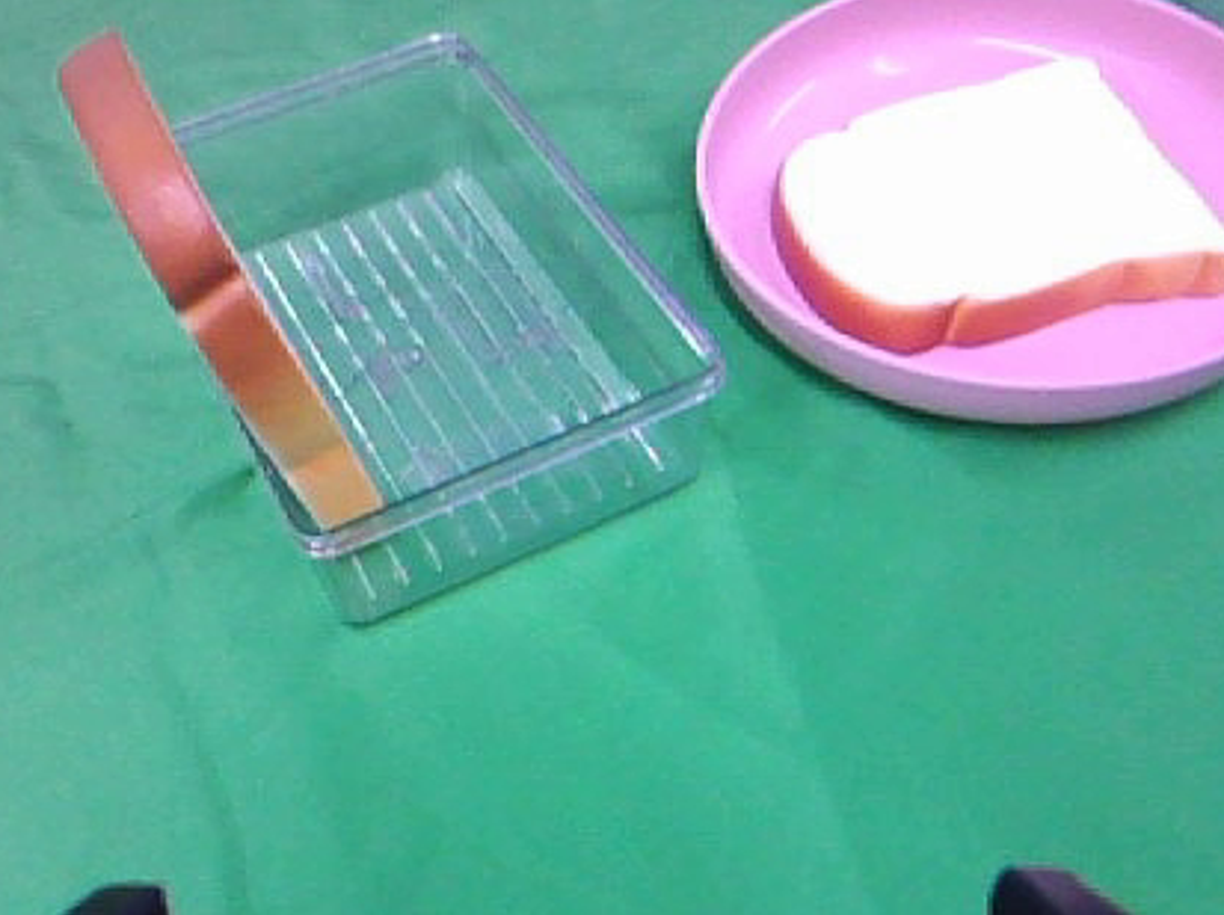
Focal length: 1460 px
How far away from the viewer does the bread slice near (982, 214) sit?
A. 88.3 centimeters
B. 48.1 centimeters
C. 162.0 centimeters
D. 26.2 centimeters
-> B. 48.1 centimeters
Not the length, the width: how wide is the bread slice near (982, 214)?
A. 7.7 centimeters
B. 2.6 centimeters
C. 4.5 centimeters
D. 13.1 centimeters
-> D. 13.1 centimeters
